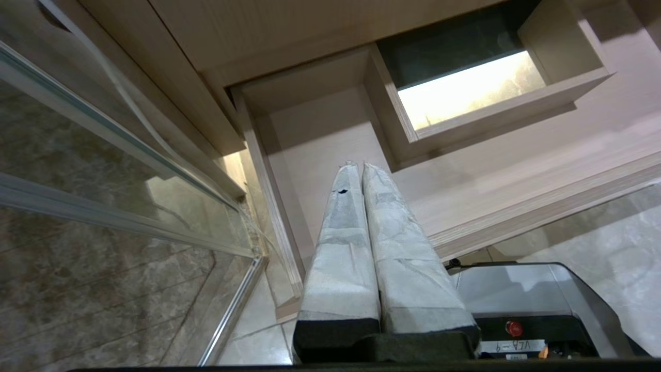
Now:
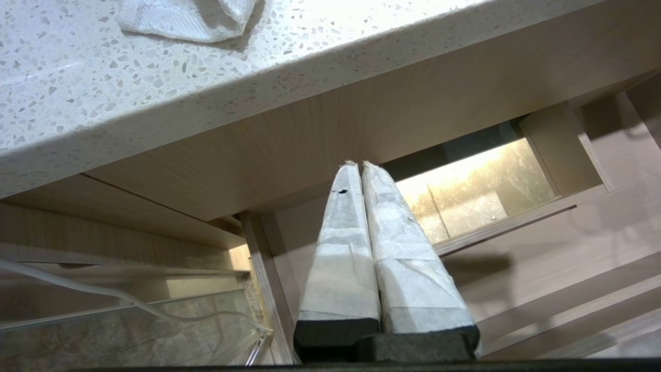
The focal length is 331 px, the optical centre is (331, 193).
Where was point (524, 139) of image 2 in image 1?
[525, 52]
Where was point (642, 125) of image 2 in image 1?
[643, 29]
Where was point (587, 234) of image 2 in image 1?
[588, 134]
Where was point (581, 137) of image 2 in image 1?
[582, 23]
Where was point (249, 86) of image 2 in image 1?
out of view
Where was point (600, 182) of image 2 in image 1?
[600, 65]
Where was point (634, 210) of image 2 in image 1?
[634, 111]
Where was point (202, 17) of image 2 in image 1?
out of view
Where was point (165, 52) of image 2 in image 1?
out of view
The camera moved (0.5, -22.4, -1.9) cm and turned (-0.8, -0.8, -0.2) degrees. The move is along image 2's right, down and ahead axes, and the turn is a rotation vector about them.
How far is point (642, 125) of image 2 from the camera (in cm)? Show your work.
Match in image 1: (643, 29)
Lens distortion: small
Without the rotation = (643, 29) rotated by (0.8, 0.8, 0.2) degrees = (655, 22)
Shift in y = 22 - 125 = -103 px
Pixels from centre = 22 - 193 = -171 px
Depth = (focal length · move down - pixels from centre · move ahead) / shift = (331 · (-22.4) - (-171) · (-1.9)) / (-103) = (-7414.4 - 324.9) / (-103) = -7739.3 / (-103) = 75.1 cm
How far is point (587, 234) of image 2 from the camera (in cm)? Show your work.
Match in image 1: (588, 134)
Lens distortion: small
Without the rotation = (588, 134) rotated by (0.8, 0.8, 0.2) degrees = (596, 129)
Shift in y = 129 - 234 = -105 px
Pixels from centre = 129 - 193 = -64 px
Depth = (focal length · move down - pixels from centre · move ahead) / shift = (331 · (-22.4) - (-64) · (-1.9)) / (-105) = (-7414.4 - 121.6) / (-105) = -7536 / (-105) = 71.8 cm
